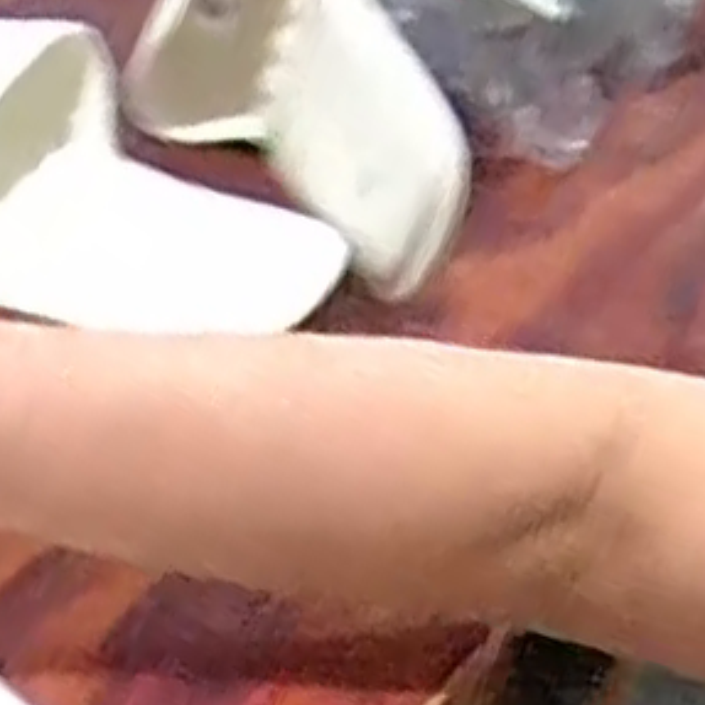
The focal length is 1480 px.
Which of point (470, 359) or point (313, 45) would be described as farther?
point (313, 45)

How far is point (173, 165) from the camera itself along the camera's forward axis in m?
0.54

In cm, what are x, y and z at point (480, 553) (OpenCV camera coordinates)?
(3.1, 4.9, 35.7)

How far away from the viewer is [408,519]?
355 mm

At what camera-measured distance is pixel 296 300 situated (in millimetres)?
501

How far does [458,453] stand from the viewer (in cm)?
35.0

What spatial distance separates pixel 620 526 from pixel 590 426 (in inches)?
0.98

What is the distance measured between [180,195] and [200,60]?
0.335 ft

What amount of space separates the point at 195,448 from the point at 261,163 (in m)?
0.21

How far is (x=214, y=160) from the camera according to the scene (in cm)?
54.6

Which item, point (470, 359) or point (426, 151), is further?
point (426, 151)

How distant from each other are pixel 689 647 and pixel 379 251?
18.3cm

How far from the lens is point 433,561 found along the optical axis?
14.17 inches

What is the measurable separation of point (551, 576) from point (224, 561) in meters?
0.08

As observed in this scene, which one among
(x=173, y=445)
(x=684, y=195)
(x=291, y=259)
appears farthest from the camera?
(x=684, y=195)

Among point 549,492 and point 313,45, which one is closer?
point 549,492

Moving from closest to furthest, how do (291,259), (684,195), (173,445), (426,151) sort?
(173,445) < (426,151) < (291,259) < (684,195)

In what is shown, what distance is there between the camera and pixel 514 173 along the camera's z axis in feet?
1.80

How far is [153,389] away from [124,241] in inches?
7.55

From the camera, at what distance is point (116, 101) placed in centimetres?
53.4

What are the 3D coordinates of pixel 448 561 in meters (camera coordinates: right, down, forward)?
(0.023, 0.051, 0.360)

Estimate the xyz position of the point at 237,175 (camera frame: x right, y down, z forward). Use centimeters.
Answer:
(-4.1, -6.3, 53.7)

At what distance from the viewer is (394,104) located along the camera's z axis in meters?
0.47
